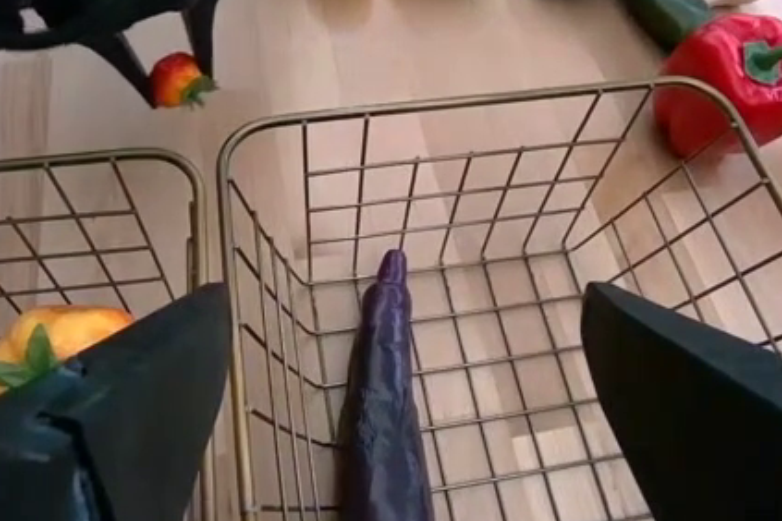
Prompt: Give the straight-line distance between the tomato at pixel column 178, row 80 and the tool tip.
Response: From the fingertips, the distance to the tomato at pixel column 178, row 80 comes to 11 inches.

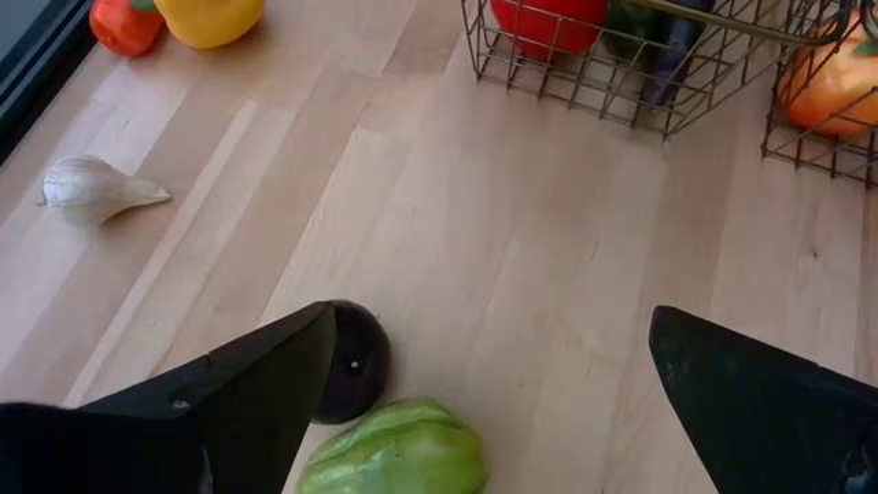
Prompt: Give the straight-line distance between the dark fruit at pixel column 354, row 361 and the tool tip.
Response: From the fingertips, the distance to the dark fruit at pixel column 354, row 361 comes to 6 inches.

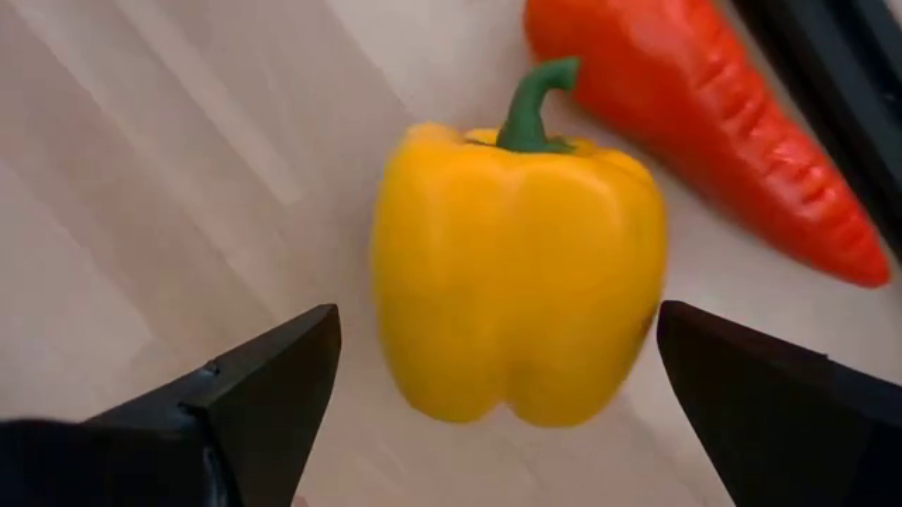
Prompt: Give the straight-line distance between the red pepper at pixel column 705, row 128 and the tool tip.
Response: From the fingertips, the distance to the red pepper at pixel column 705, row 128 comes to 3 inches.

